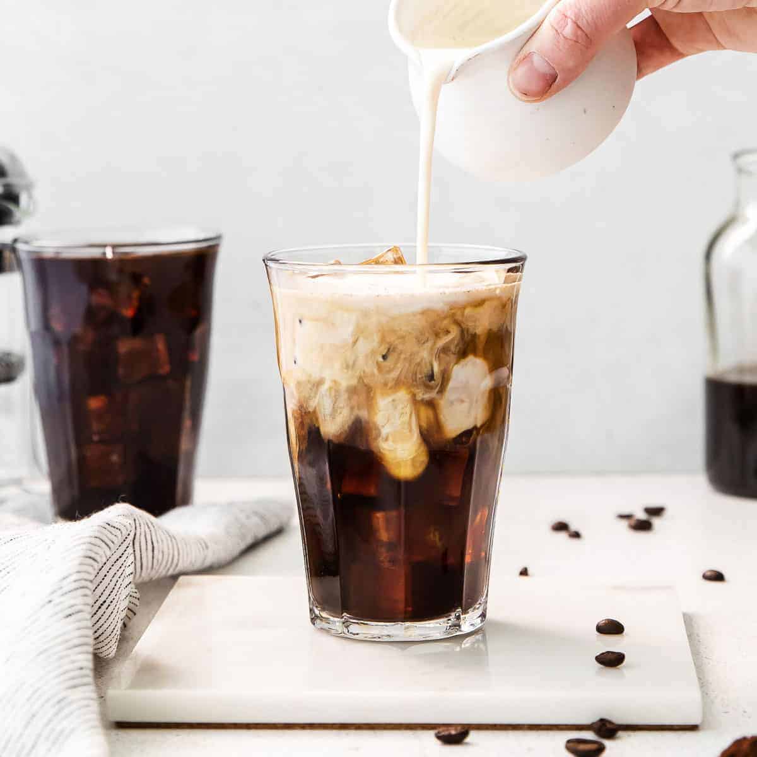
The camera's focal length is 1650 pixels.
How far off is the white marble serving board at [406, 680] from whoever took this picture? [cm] 50.2 centimetres
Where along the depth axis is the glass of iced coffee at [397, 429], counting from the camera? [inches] 20.6 inches
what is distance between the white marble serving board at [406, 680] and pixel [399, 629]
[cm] 3.5 centimetres
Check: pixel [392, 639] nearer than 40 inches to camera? yes
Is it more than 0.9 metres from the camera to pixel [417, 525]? no
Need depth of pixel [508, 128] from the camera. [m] 0.536 metres
